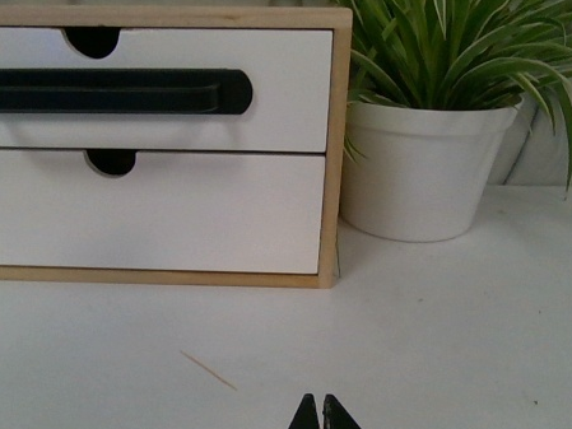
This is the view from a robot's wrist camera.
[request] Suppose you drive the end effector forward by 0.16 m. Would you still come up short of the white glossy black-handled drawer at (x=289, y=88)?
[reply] Yes.
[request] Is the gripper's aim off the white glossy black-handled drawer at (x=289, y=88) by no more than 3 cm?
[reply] Yes.
